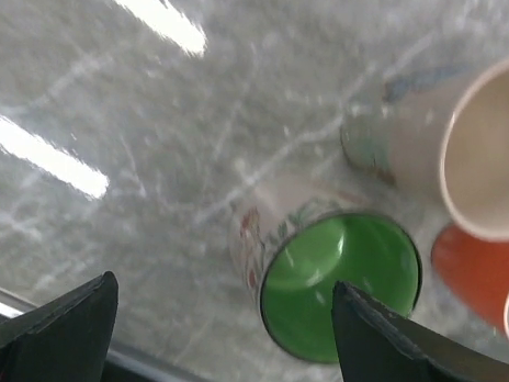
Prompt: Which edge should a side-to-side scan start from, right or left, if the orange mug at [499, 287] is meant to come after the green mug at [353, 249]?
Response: left

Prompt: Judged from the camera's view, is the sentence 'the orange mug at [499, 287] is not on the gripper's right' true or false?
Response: false

